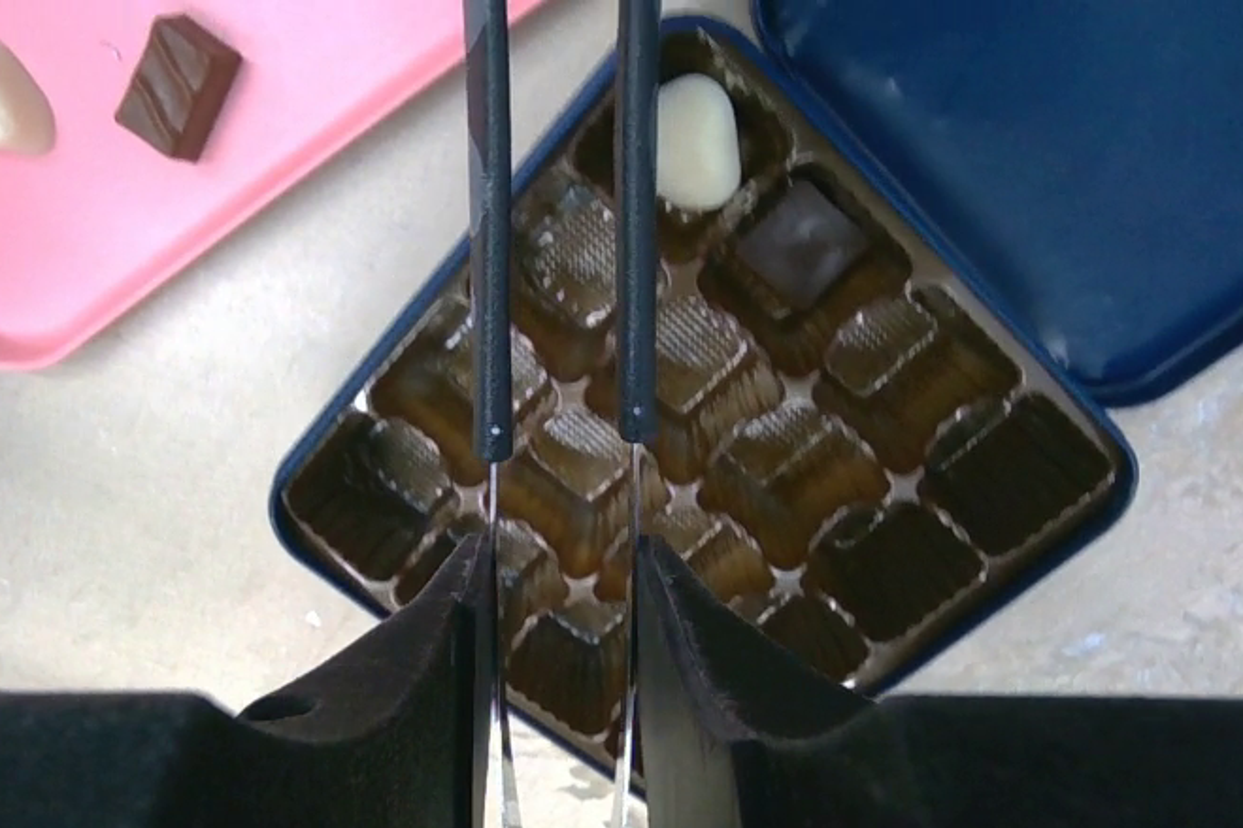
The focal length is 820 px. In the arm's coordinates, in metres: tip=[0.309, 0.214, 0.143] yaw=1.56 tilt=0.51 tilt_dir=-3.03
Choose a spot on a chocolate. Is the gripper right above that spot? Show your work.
Chocolate: at (185, 74)
Spot straight below the gripper: (595, 373)
Error right in the image ≈ -0.114 m
Error up in the image ≈ 0.086 m
Image right, in the arm's axes = (cos(yaw), sin(yaw)) = (cos(1.56), sin(1.56)) = (0.011, 1.000)
Image up, in the arm's axes = (-sin(yaw), cos(yaw)) = (-1.000, 0.011)
Move = error right × image right + error up × image up = -0.114 × (0.011, 1.000) + 0.086 × (-1.000, 0.011) = (-0.087, -0.113) m
Target = tip + move = (0.309, 0.214) + (-0.087, -0.113) = (0.222, 0.101) m
Length of the move = √((-0.087)² + (-0.113)²) = 0.143 m
Lined up (within 0.02 m)? 0.143 ≥ 0.02, so no
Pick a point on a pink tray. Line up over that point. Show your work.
Pink tray: at (17, 246)
Spot straight below the gripper: (595, 373)
Error right in the image ≈ -0.187 m
Error up in the image ≈ 0.038 m
Image right, in the arm's axes = (cos(yaw), sin(yaw)) = (cos(1.56), sin(1.56)) = (0.011, 1.000)
Image up, in the arm's axes = (-sin(yaw), cos(yaw)) = (-1.000, 0.011)
Move = error right × image right + error up × image up = -0.187 × (0.011, 1.000) + 0.038 × (-1.000, 0.011) = (-0.040, -0.187) m
Target = tip + move = (0.309, 0.214) + (-0.040, -0.187) = (0.269, 0.027) m
Length of the move = √((-0.040)² + (-0.187)²) = 0.191 m
Lined up already (within 0.02 m)? 0.191 ≥ 0.02, so no
